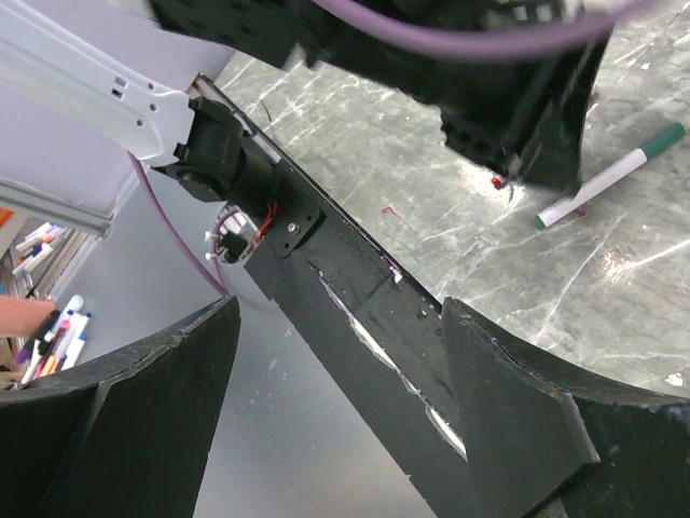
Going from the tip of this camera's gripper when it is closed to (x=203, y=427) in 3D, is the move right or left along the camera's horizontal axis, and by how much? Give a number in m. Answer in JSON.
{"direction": "left", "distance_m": 0.036}

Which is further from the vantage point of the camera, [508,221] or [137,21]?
[137,21]

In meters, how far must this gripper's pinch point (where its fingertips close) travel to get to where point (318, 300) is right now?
0.293

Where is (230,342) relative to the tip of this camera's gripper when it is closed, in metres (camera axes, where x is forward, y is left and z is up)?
(-0.009, 0.035, -0.010)

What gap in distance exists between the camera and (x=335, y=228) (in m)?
0.457

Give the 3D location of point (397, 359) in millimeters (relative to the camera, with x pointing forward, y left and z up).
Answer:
(378, -39, -92)

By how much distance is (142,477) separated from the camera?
84 millimetres

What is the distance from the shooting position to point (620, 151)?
0.332 m

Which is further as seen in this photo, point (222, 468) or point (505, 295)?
point (222, 468)

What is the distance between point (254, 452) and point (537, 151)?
381 millimetres

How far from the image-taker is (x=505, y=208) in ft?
1.205

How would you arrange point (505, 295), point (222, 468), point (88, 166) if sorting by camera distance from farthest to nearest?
point (88, 166) > point (222, 468) > point (505, 295)

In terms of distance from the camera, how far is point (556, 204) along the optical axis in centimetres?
34.3

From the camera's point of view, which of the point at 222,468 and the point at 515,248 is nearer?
the point at 515,248

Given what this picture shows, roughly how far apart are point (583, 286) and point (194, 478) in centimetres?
30.4

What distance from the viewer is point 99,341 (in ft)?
2.064

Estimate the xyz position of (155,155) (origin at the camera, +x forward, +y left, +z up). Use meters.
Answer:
(0.371, 0.174, 0.089)

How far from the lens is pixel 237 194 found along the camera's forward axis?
46.6 cm

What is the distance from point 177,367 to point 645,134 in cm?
37.2

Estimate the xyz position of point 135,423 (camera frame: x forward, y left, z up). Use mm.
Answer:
(81, 42, -32)

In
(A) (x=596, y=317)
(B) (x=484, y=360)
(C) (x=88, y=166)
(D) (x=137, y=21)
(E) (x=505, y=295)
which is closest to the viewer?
(B) (x=484, y=360)

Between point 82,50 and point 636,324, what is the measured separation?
0.450 meters

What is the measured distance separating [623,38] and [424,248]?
9.60 inches

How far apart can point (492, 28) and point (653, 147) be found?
0.653 feet

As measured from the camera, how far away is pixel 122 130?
0.348 metres

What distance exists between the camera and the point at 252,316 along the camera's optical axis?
0.481 metres

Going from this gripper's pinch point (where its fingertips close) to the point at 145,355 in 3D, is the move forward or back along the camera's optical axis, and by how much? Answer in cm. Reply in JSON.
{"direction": "back", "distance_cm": 5.7}
